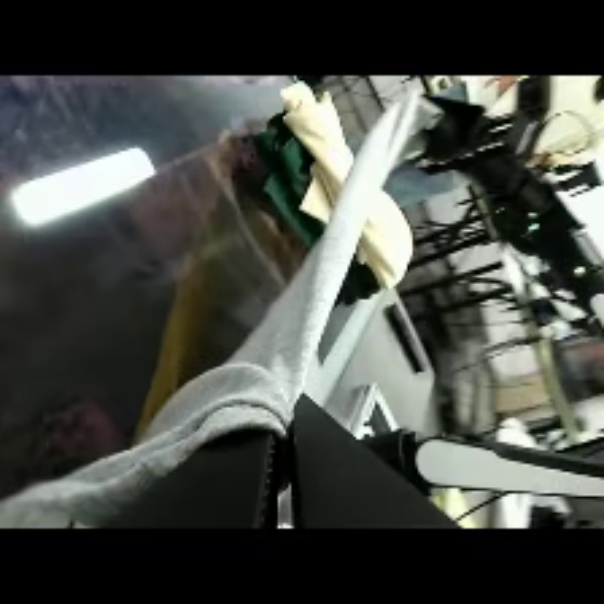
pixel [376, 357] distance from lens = 110.4 cm
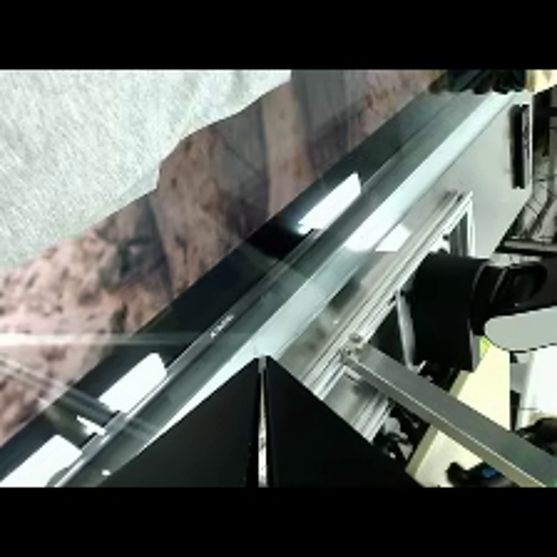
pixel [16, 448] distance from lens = 36.1 cm
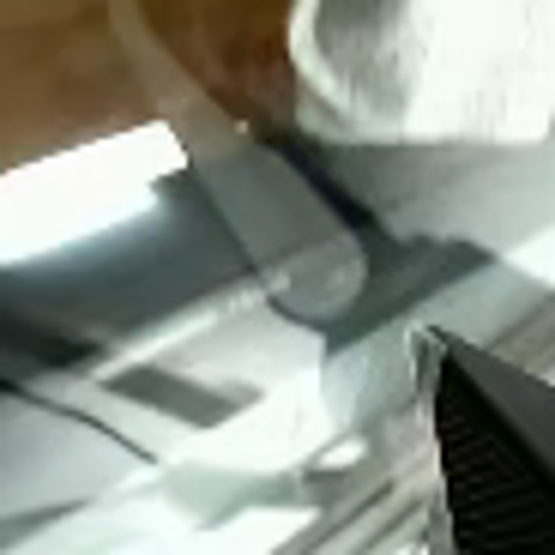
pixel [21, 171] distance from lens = 28.0 cm
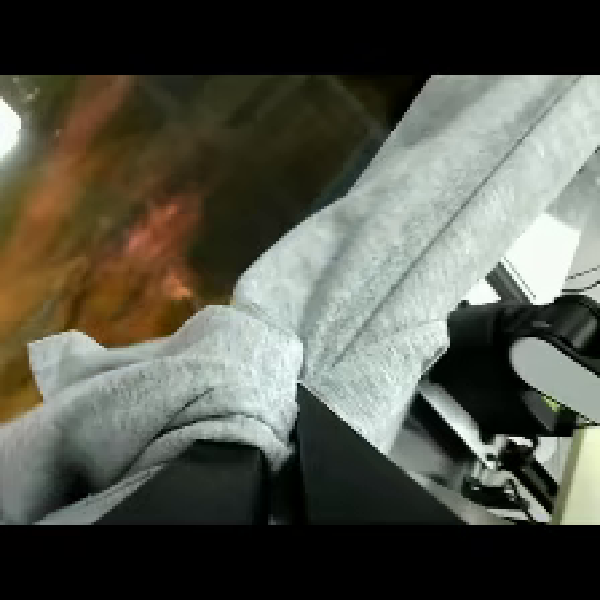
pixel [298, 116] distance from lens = 63.0 cm
